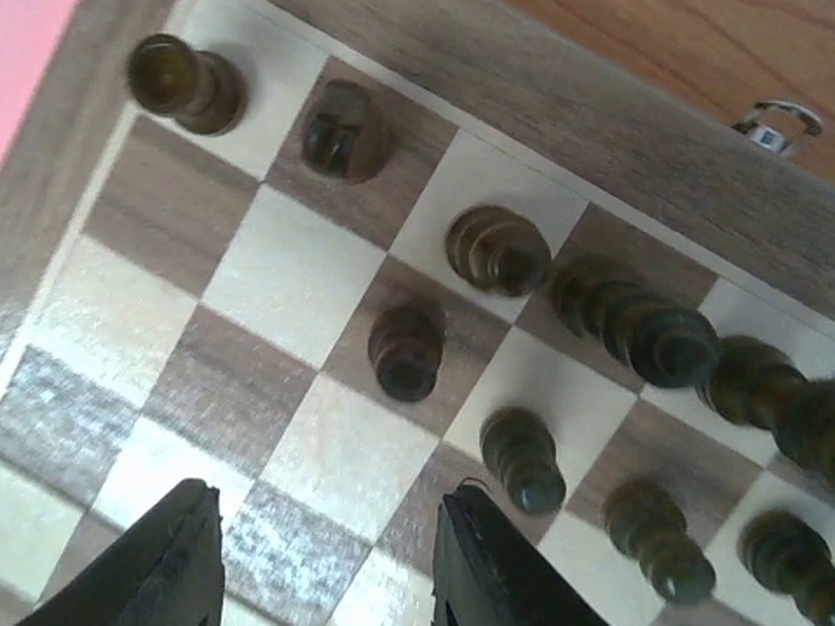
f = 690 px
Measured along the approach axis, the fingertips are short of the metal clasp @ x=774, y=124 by 8 centimeters.
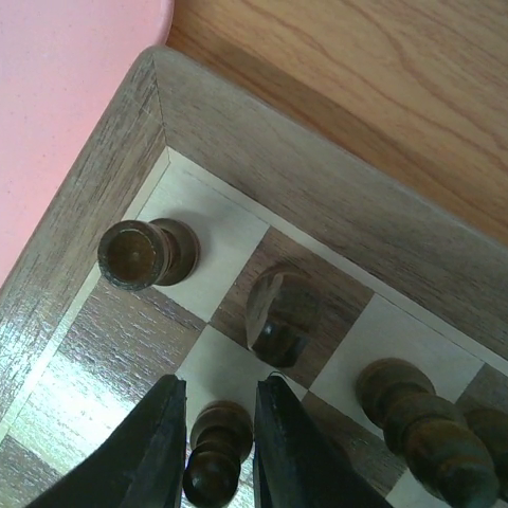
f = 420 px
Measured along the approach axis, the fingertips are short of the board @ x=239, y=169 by 3 centimeters.
